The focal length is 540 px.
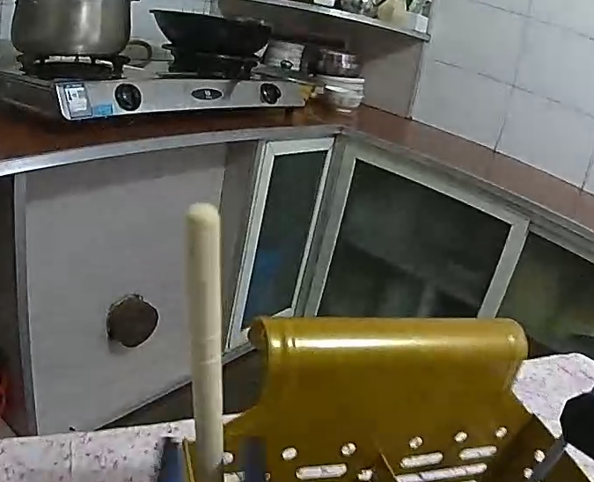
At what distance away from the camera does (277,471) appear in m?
0.174

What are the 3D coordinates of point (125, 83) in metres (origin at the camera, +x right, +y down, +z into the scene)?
(-0.300, -0.295, 0.929)

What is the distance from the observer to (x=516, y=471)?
0.680ft

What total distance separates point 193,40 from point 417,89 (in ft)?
3.055

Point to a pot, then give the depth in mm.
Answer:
(70, 17), 908 mm

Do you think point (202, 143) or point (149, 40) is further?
point (149, 40)

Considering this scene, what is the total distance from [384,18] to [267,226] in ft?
2.804

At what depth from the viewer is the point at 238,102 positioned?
3.914 ft

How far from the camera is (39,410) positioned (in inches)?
38.49

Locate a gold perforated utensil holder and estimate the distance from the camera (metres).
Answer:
(387, 465), 0.184 metres

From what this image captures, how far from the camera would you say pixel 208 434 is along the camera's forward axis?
11.1 centimetres

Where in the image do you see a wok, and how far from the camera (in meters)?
(211,30), 1.235 meters

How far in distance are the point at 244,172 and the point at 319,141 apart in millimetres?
257

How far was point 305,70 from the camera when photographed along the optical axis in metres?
1.928

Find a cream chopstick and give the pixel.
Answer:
[207,333]

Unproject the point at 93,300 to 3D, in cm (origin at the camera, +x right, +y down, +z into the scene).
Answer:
(-40.9, 11.5, 104.2)

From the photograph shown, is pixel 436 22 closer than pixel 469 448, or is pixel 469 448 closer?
pixel 469 448

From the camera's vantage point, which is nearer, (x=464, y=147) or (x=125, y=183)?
(x=125, y=183)

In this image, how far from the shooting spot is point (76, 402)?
3.542ft

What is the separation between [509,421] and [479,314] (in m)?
1.182

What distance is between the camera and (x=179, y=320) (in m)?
1.320
